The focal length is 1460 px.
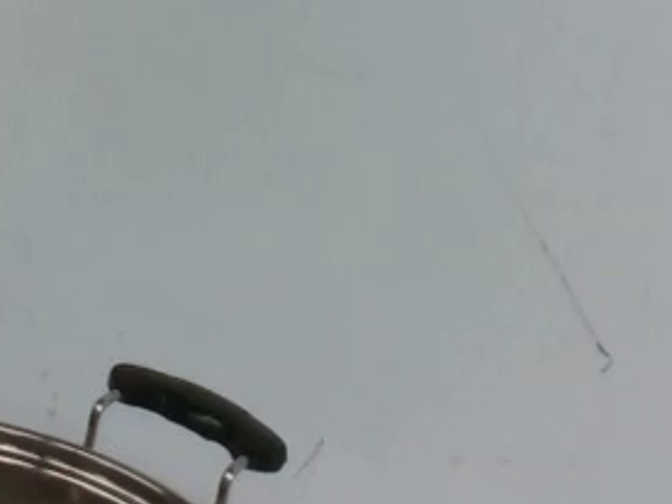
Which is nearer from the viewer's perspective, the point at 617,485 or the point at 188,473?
the point at 617,485

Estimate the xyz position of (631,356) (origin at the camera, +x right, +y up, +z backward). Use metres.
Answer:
(0.118, -0.042, -0.606)

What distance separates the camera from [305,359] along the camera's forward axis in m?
0.677

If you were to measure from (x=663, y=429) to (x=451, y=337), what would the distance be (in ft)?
0.308

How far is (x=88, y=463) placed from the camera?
1.783 feet

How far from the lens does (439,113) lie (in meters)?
0.624

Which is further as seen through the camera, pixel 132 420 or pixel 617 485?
pixel 132 420

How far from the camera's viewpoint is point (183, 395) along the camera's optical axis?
0.564 metres

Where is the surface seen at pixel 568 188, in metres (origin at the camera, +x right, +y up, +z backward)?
(0.094, 0.026, -0.605)

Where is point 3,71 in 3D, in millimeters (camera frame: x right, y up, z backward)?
(-169, 92, -729)

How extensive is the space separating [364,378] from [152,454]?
0.126m

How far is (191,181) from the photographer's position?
688 millimetres

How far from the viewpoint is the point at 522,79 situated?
0.606m

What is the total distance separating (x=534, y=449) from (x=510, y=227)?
0.095 m

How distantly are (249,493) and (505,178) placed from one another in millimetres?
201

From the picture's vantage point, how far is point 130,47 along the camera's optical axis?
0.691 meters

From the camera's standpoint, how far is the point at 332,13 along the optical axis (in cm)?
63.9

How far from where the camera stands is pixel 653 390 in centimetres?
60.4

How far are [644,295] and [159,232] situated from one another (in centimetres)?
23.2

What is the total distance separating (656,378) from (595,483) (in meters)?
0.053
